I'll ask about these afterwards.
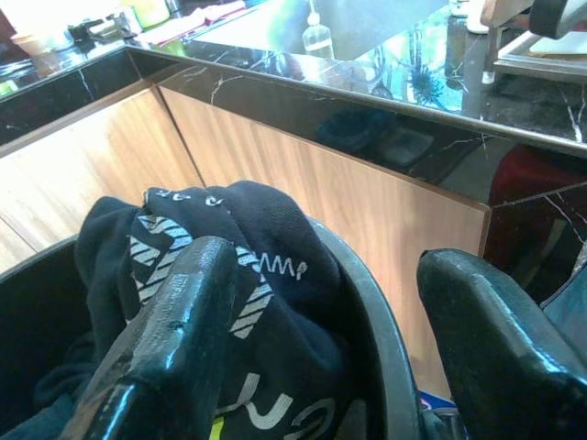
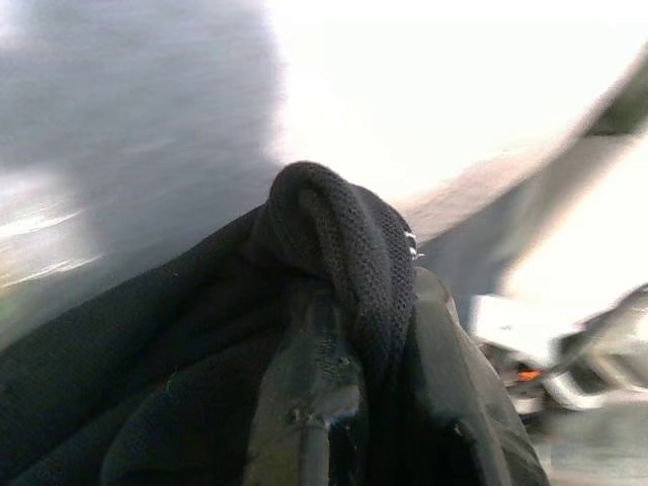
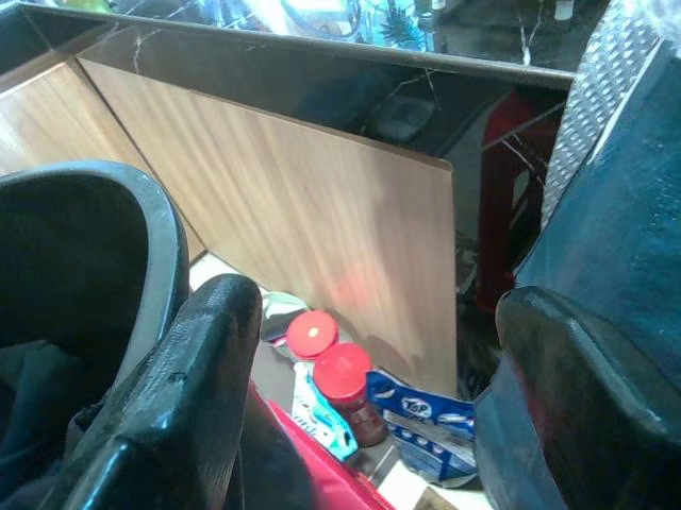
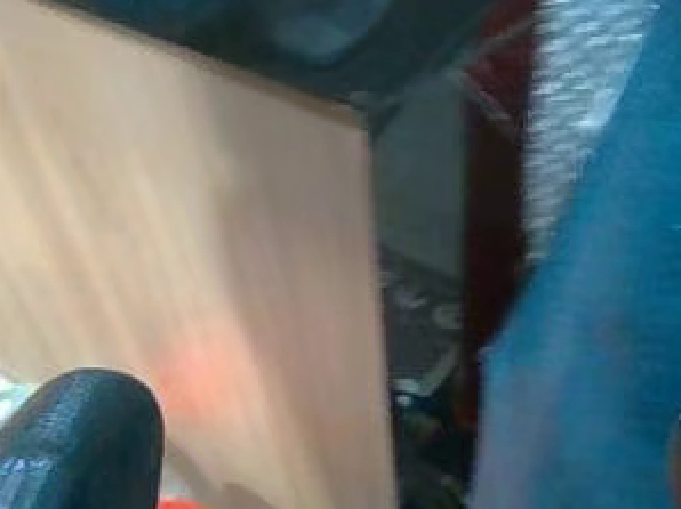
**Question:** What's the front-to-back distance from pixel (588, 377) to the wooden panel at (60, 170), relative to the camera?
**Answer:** Approx. 40.6 cm

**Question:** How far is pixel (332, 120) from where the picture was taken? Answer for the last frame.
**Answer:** Approx. 41.1 cm

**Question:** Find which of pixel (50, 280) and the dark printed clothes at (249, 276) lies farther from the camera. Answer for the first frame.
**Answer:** Pixel (50, 280)

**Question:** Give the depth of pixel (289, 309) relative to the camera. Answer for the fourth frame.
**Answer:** Approx. 56.1 cm

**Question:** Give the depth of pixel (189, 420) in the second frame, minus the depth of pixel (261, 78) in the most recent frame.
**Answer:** -33.9 cm

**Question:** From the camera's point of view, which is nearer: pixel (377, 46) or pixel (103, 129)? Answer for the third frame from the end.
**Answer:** Pixel (103, 129)

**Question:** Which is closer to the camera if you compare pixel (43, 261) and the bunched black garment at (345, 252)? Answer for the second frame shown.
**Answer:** The bunched black garment at (345, 252)

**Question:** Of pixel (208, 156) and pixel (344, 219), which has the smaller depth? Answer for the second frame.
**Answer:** Pixel (344, 219)

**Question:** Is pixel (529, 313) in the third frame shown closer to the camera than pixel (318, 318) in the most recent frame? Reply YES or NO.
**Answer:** YES

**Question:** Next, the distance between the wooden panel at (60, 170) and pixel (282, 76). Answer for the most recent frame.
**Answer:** Approx. 29.0 cm

